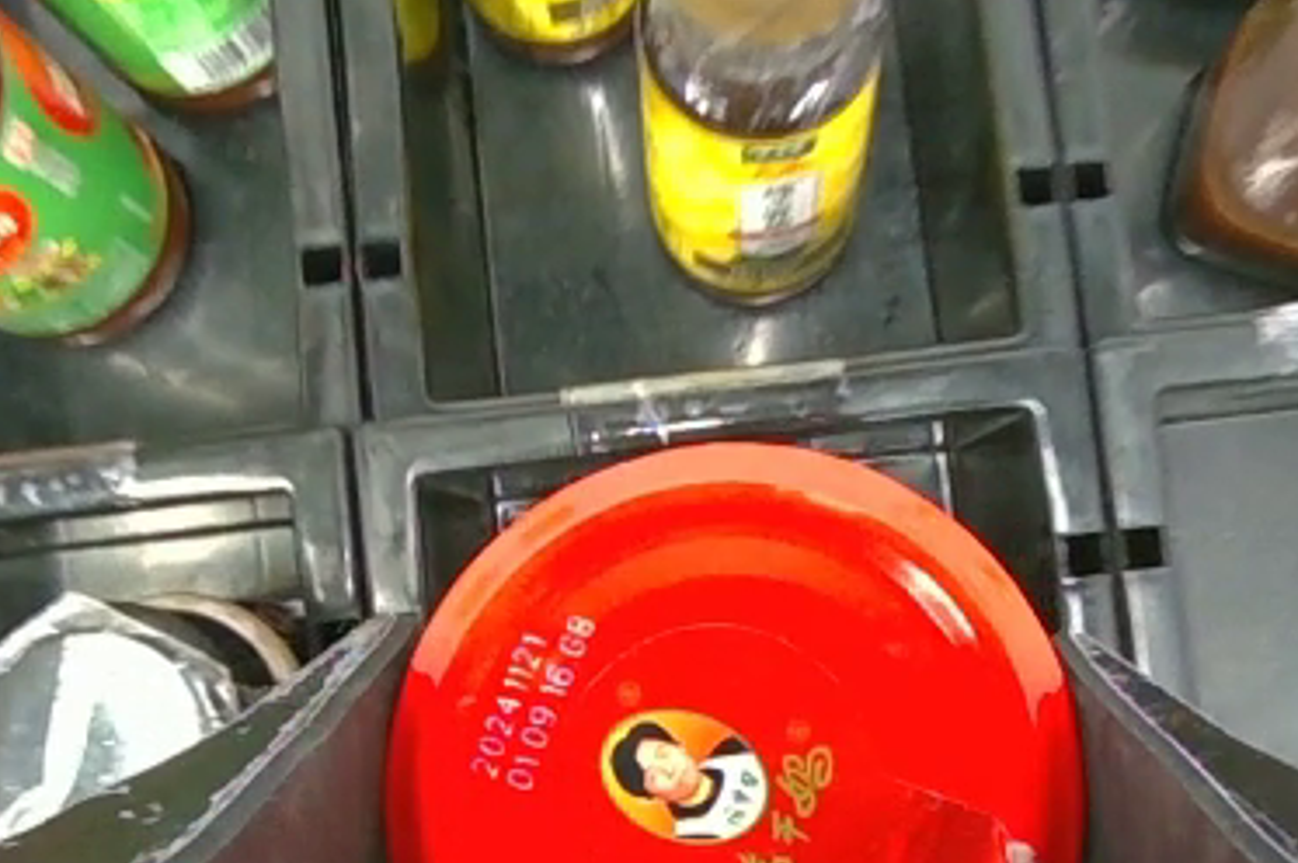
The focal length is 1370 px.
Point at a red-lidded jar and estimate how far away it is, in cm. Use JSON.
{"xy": [735, 770], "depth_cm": 12.0}
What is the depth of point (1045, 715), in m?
0.119
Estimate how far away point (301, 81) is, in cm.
23.1
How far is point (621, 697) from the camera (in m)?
0.120
